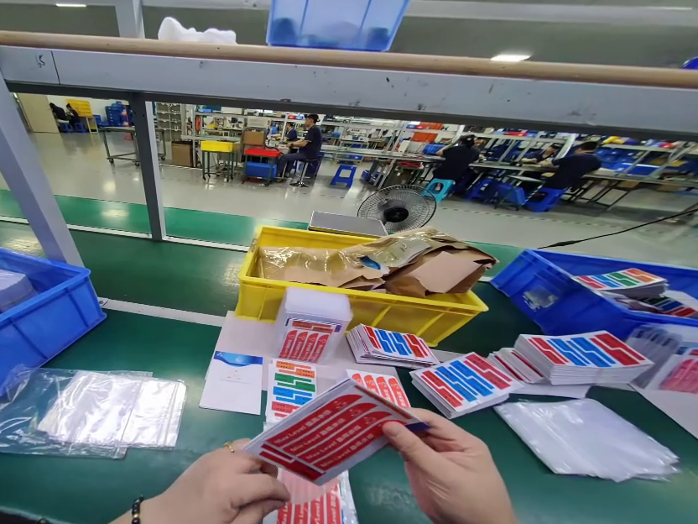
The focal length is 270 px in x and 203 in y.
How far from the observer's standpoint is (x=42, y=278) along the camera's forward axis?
13.59 inches

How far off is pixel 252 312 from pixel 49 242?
0.444 meters

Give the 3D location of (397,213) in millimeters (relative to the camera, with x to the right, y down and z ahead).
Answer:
(205, -303, 1519)

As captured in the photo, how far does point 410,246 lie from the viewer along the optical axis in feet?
2.363

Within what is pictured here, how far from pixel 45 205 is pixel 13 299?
0.300 m

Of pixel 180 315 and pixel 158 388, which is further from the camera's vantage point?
pixel 180 315

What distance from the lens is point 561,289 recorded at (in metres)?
0.967

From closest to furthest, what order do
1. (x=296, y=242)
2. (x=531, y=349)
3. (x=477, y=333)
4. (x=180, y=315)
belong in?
(x=180, y=315), (x=531, y=349), (x=296, y=242), (x=477, y=333)

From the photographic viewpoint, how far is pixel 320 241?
81.2 cm

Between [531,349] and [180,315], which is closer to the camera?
[180,315]

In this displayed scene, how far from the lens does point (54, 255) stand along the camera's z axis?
336 mm

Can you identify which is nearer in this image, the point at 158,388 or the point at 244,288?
the point at 158,388

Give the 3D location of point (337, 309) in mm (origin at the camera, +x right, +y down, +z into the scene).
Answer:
(-20, 111, 501)

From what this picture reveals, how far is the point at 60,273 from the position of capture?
1.131 ft

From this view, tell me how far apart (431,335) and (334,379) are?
28.5 cm

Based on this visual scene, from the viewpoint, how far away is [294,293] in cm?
50.0

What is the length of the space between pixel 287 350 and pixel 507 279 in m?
0.861

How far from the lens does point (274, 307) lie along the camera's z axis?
56.3 centimetres

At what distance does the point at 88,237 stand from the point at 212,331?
878 mm

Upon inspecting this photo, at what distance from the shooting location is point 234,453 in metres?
0.220

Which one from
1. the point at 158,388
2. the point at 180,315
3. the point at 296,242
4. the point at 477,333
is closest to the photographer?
the point at 158,388

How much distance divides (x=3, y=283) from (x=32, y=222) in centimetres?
20.1

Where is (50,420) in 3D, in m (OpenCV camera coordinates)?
(-0.392, 0.296, 0.224)
